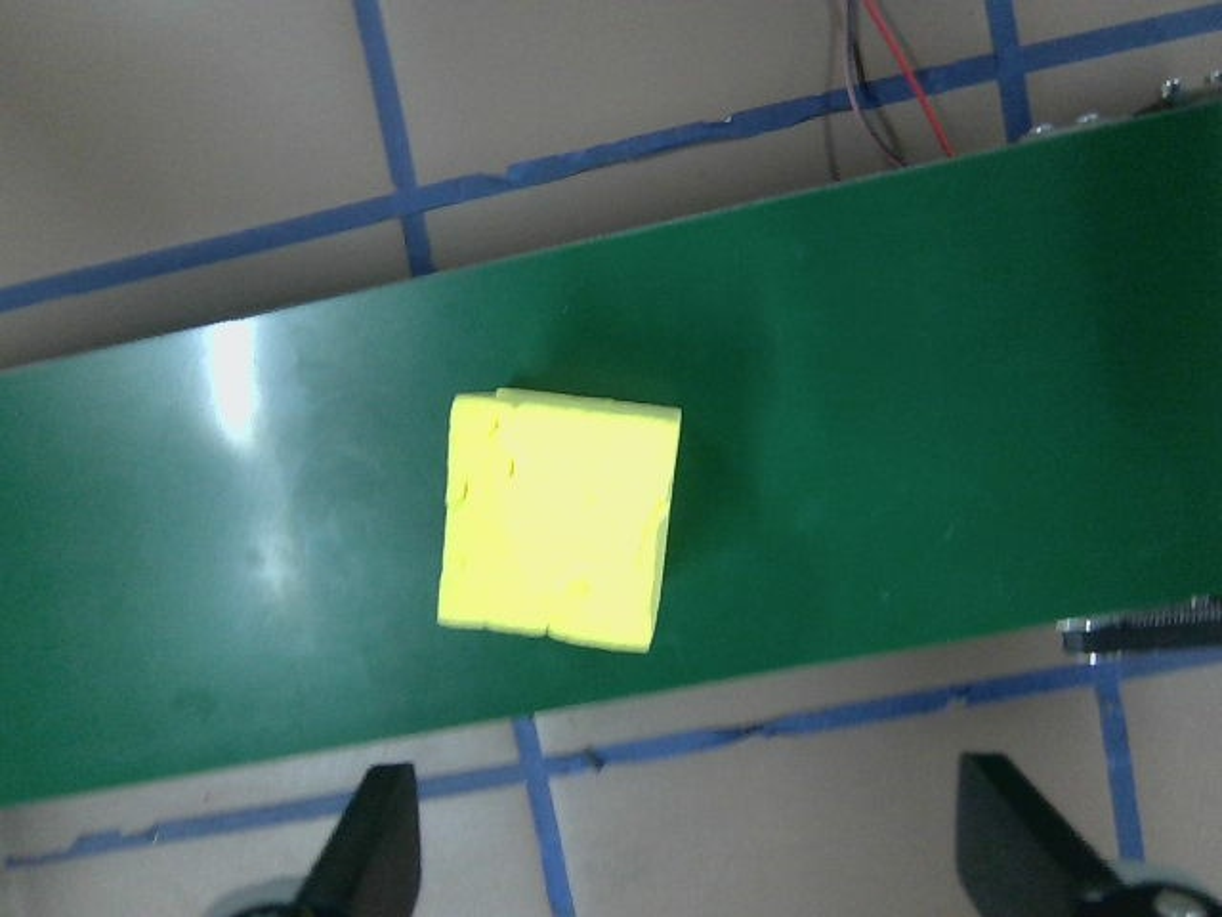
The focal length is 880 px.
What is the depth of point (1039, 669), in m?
0.362
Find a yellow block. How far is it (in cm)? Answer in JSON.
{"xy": [558, 518], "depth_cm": 25.6}
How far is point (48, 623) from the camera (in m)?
0.308
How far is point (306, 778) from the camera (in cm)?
38.9
